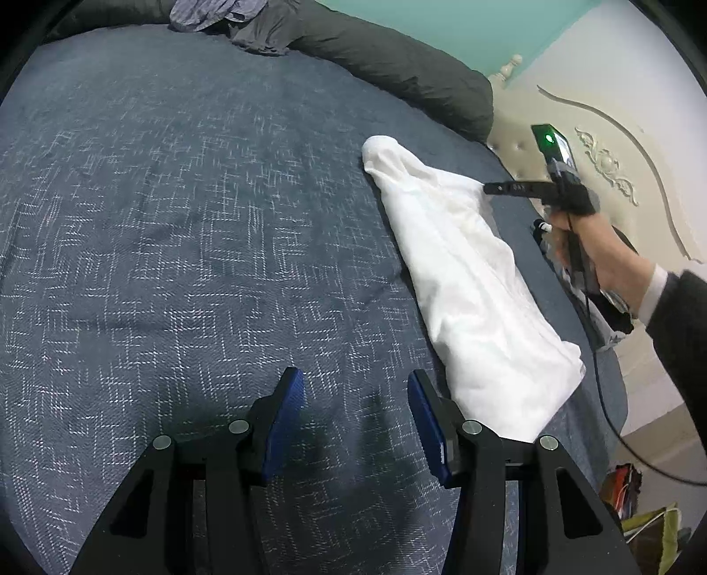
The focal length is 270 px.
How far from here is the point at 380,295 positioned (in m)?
0.19

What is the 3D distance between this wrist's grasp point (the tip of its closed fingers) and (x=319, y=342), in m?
0.03

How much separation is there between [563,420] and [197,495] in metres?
0.39

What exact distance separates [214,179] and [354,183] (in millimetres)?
138

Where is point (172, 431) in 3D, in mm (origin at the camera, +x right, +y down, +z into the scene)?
(-73, 52, 86)

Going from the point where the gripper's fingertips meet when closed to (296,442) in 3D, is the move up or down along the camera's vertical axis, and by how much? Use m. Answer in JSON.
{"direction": "down", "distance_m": 0.030}

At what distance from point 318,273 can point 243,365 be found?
7.7cm

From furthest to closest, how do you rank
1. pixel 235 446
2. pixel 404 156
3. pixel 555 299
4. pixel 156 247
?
pixel 555 299, pixel 404 156, pixel 156 247, pixel 235 446

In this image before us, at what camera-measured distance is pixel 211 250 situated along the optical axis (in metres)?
0.14

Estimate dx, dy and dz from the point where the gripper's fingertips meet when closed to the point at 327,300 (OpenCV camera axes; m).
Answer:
(-0.015, -0.036, 0.034)

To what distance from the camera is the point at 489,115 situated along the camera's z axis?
31.65 inches

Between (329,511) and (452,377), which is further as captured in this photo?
(452,377)

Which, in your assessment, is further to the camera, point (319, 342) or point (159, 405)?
point (319, 342)

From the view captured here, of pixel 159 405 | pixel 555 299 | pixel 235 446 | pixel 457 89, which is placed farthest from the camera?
pixel 457 89

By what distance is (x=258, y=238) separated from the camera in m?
0.16

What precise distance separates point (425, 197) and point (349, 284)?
13.8 centimetres

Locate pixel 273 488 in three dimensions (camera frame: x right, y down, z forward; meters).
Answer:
(-0.034, 0.082, 0.098)

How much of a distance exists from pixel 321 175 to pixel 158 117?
0.16 meters

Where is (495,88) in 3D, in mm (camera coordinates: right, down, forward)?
(699, -1047, 903)

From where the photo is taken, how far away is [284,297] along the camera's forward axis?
149mm

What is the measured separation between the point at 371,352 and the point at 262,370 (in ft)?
0.23

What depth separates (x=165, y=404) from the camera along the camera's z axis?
0.09m

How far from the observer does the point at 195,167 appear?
153 mm

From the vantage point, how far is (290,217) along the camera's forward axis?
18.0 cm

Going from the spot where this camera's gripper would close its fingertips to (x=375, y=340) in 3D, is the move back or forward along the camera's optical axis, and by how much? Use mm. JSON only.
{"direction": "forward", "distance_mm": 42}

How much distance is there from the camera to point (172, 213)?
12.9cm

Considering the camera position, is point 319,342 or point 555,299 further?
point 555,299
